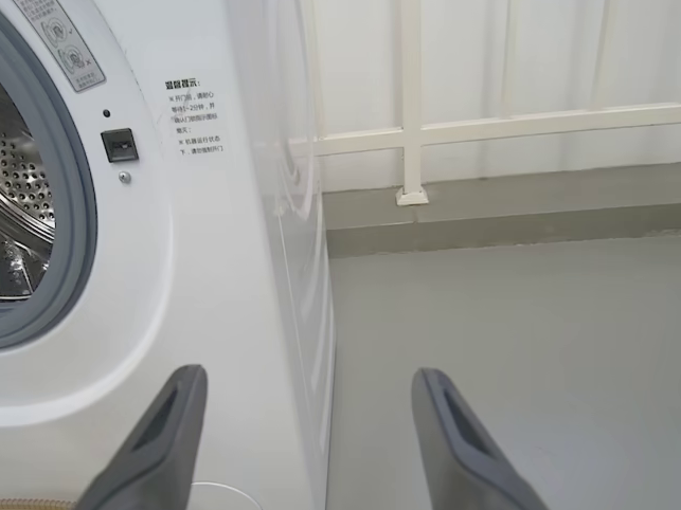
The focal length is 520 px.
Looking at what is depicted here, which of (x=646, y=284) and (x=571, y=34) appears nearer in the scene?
(x=646, y=284)

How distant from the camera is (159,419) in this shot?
0.286ft

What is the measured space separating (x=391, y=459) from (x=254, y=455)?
0.25m

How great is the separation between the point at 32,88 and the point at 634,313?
0.91 meters

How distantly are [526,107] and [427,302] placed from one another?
0.50 metres

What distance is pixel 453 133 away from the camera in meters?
1.16

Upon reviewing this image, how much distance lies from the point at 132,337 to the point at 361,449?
0.37m

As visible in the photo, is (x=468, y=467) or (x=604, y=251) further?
(x=604, y=251)

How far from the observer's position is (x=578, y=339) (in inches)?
33.57

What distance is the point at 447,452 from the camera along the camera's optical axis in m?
0.09

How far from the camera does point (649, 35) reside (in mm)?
1120

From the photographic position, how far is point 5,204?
1.902ft

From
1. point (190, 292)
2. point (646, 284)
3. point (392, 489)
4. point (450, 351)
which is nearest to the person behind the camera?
point (190, 292)

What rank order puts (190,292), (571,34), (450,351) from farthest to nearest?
(571,34) > (450,351) > (190,292)

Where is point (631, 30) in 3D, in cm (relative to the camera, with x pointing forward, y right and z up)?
(111.6, 57.2, 44.4)

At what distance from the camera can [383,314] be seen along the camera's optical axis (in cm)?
95.7

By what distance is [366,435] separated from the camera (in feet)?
2.27

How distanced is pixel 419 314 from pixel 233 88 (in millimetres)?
698

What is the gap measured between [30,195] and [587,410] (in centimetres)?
75.2

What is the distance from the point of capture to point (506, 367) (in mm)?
802

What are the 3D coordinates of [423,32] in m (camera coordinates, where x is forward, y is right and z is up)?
(1.113, 0.162, 0.448)

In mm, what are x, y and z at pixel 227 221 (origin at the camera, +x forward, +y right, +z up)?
(353, -77, 23)

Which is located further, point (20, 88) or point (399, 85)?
point (399, 85)
